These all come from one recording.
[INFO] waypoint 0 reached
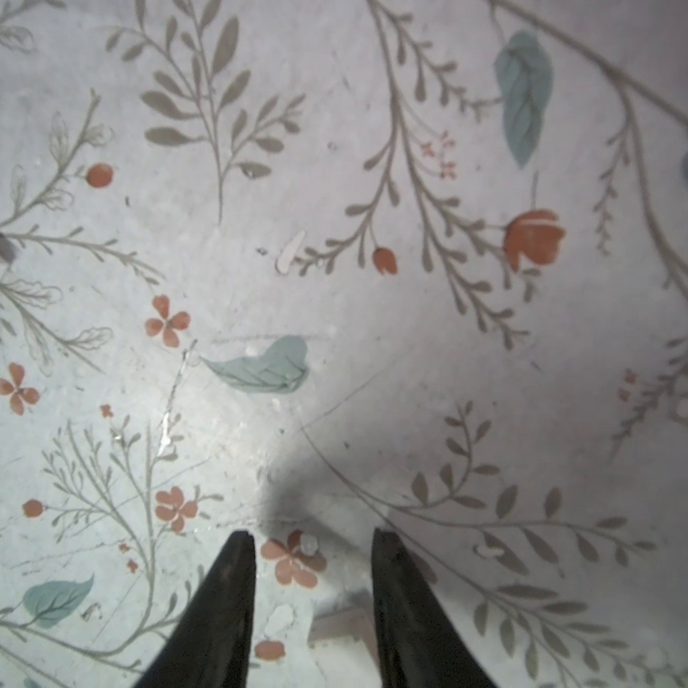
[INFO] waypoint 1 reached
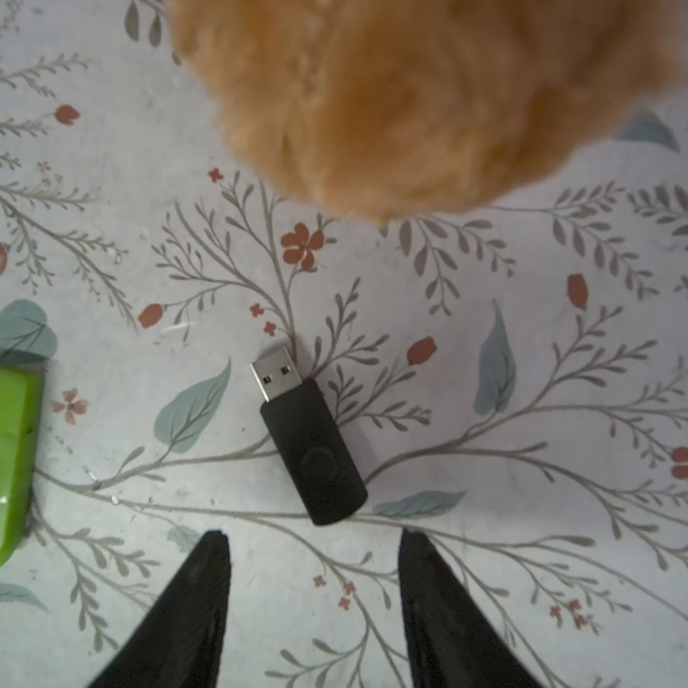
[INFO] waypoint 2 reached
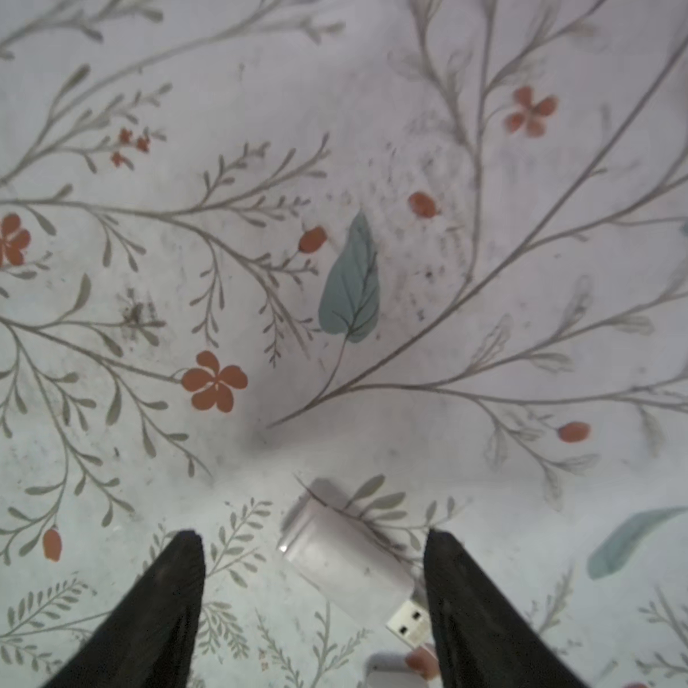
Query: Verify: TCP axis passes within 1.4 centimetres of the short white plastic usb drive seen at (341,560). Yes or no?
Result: no
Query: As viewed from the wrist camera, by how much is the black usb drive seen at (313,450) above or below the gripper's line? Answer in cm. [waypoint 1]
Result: up by 0.9 centimetres
